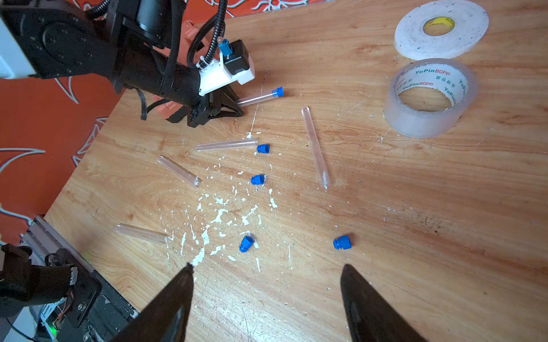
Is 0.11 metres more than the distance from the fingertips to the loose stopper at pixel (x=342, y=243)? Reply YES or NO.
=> NO
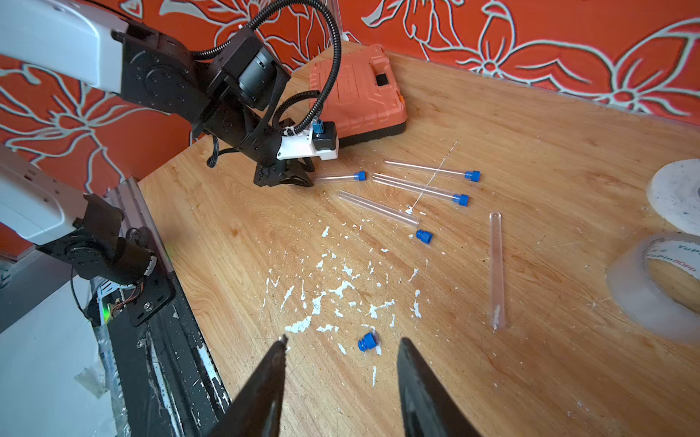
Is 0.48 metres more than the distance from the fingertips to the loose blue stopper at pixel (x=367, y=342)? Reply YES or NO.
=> YES
